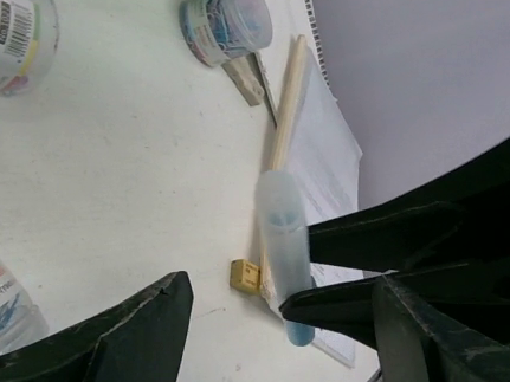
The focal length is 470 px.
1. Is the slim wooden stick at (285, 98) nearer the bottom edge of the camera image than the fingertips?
no
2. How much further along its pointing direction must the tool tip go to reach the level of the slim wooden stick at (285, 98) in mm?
341 mm
